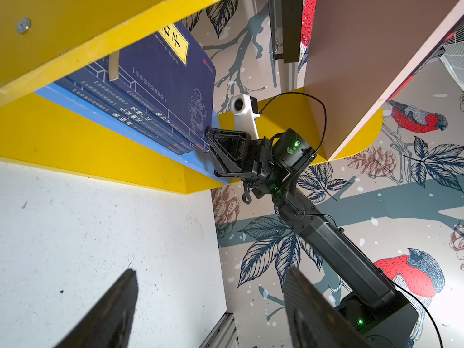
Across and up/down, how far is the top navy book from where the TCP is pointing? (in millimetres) 44 millimeters to the left; 63 millimeters up
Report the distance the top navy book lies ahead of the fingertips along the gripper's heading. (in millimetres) 179 millimeters
